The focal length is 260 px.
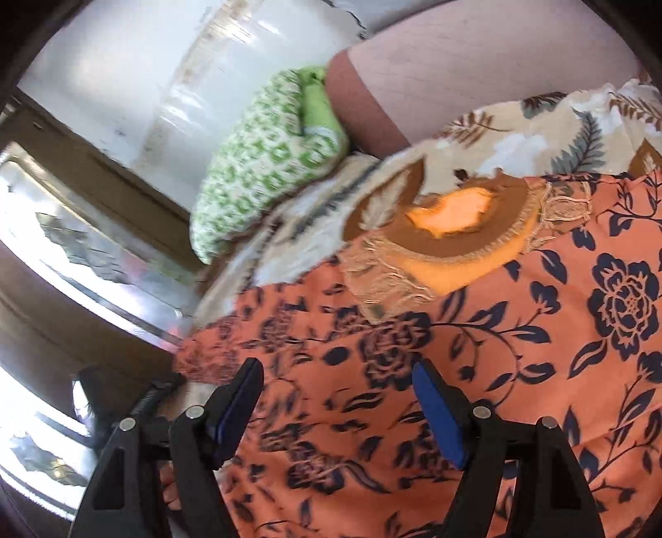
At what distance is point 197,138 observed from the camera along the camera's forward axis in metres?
0.73

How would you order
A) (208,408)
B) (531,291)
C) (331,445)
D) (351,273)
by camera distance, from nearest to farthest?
(208,408)
(531,291)
(331,445)
(351,273)

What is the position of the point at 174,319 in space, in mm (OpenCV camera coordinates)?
(-652, 113, 882)

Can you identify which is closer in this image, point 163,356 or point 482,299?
point 482,299

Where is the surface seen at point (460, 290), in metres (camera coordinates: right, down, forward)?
(0.100, -0.001, 0.186)

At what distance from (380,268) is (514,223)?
0.479ft

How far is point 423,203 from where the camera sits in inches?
10.71

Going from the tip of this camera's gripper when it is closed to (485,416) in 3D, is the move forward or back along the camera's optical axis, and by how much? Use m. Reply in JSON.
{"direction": "back", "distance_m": 0.063}

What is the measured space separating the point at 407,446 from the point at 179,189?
1268 millimetres

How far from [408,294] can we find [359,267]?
0.08 meters

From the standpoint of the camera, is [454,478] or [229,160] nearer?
[454,478]

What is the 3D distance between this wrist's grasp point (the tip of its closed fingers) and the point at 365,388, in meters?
0.09

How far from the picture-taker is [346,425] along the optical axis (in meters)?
0.19

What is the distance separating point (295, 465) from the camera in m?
0.20

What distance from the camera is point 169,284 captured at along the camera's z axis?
890 millimetres

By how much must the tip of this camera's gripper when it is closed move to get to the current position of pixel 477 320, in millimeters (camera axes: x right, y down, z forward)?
(103, -15, 36)

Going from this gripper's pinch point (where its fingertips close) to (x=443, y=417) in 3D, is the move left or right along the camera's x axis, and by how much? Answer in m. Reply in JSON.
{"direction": "right", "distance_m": 0.037}

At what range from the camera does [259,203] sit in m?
0.47

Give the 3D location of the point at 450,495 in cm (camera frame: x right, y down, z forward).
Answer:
(7.5, 13.3, 11.2)

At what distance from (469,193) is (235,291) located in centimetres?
45.9

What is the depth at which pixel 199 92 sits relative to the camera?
0.56 metres

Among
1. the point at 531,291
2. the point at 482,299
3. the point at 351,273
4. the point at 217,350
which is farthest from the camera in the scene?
the point at 217,350

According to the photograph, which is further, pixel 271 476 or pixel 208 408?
pixel 271 476

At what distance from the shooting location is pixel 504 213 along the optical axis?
192 mm

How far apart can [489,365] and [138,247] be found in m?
1.15

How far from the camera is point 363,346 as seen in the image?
0.22 m

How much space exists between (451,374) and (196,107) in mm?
1011
